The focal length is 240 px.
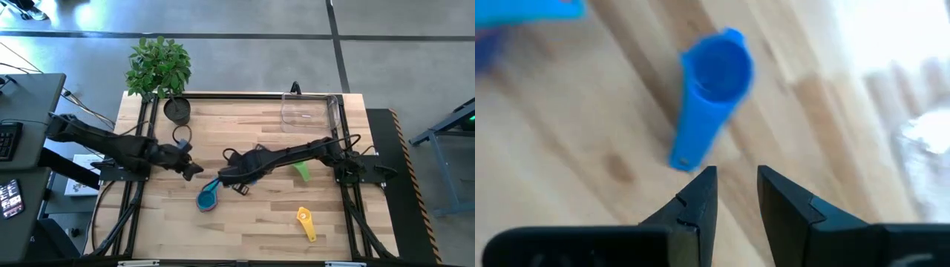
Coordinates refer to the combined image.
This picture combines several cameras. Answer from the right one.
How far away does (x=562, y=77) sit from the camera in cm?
20.7

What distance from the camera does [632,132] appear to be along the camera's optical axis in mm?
228

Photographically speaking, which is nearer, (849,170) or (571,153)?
(571,153)

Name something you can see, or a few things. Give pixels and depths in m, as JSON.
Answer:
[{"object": "small blue measuring cup", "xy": [710, 92], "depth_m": 0.226}]

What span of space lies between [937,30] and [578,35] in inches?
16.73

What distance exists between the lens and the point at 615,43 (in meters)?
0.215

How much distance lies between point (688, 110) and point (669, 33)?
3.02 inches

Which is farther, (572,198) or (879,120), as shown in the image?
(879,120)

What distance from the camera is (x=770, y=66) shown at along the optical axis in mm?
258

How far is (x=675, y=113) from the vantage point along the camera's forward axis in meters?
0.237

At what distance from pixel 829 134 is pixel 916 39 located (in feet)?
0.567

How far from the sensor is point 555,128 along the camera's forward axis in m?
0.210

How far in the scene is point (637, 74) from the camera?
0.223 meters

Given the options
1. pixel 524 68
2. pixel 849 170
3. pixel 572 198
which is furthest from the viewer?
pixel 849 170

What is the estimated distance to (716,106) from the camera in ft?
0.718

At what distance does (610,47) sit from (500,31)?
82mm

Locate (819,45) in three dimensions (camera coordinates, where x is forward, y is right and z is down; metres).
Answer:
(0.270, 0.116, -0.101)

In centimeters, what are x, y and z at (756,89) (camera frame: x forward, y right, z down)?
(25.6, 4.3, -4.7)
